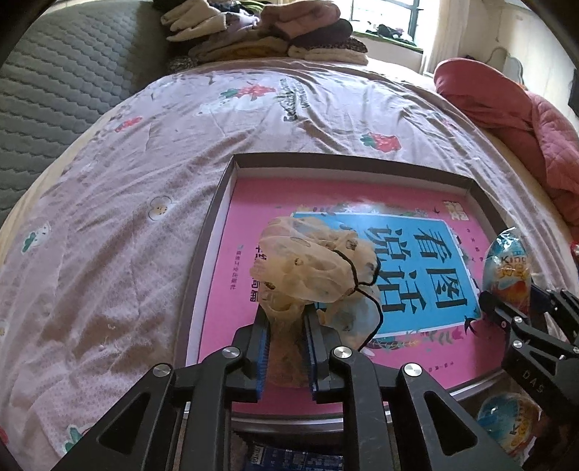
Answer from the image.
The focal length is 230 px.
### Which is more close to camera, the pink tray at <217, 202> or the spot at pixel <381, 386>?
The spot at pixel <381, 386>.

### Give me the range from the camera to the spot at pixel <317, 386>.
About 6.2 centimeters.

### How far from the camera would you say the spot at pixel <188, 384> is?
About 5.9 centimeters.

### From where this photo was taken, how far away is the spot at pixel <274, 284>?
About 10.4 centimeters.

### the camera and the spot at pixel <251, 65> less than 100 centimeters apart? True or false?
True.

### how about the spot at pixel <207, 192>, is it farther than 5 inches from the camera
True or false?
True.

